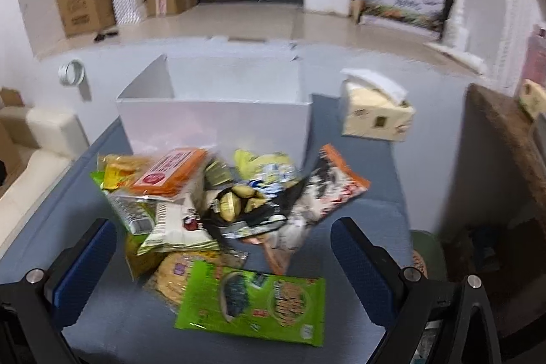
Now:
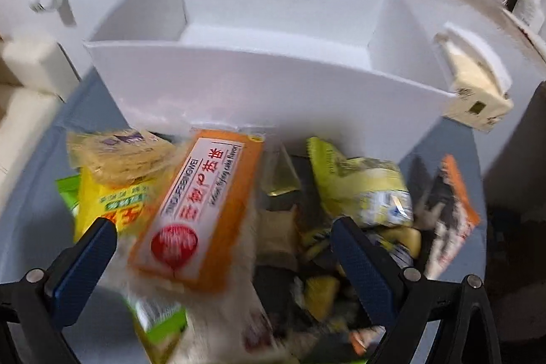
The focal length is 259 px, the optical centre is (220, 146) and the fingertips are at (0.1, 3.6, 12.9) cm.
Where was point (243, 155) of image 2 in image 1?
[194, 153]
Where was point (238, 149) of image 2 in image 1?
[192, 152]
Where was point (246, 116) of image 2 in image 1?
[201, 141]
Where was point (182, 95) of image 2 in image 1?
[166, 131]
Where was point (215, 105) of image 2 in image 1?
[183, 136]
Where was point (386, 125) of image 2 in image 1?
[276, 132]
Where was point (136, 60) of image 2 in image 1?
[142, 109]
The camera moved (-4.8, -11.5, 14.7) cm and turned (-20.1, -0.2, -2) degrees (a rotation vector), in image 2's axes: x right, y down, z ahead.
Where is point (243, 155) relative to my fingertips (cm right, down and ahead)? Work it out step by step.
In image 1: (194, 153)
Lens distortion: small
Corrected for the turn = (194, 153) rotated by (20.1, 0.2, 2) degrees = (195, 58)
Shift in y = 58 - 155 = -97 px
Pixels from centre = 58 - 146 = -88 px
Depth = (focal length * move down - pixels from centre * move ahead) / shift = (259 * (-11.5) - (-88) * 14.7) / (-97) = (-2978.5 - (-1293.6)) / (-97) = -1684.9 / (-97) = 17.4 cm
Right of the camera = (x - centre x) * depth / focal length = (243 - 220) * 17.4 / 259 = 1.5 cm
Down from the camera = (y - centre y) * depth / focal length = (155 - 146) * 17.4 / 259 = 0.6 cm
Offset = (right, down, depth) - fingertips = (1.5, 0.6, 17.4) - (0.1, 3.6, 12.9) = (1.4, -3.0, 4.5) cm
Between the fingers? no
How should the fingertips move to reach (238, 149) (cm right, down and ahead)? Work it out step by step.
In image 1: (192, 152)
Lens distortion: small
Corrected for the turn = (192, 152) rotated by (20.1, 0.2, 2) degrees = (193, 57)
Shift in y = 57 - 149 = -92 px
Pixels from centre = 57 - 146 = -89 px
Depth = (focal length * move down - pixels from centre * move ahead) / shift = (259 * (-11.5) - (-89) * 14.7) / (-92) = (-2978.5 - (-1308.3)) / (-92) = -1670.2 / (-92) = 18.2 cm
Right of the camera = (x - centre x) * depth / focal length = (238 - 220) * 18.2 / 259 = 1.3 cm
Down from the camera = (y - centre y) * depth / focal length = (149 - 146) * 18.2 / 259 = 0.2 cm
Offset = (right, down, depth) - fingertips = (1.3, 0.2, 18.2) - (0.1, 3.6, 12.9) = (1.2, -3.4, 5.3) cm
Between the fingers? no
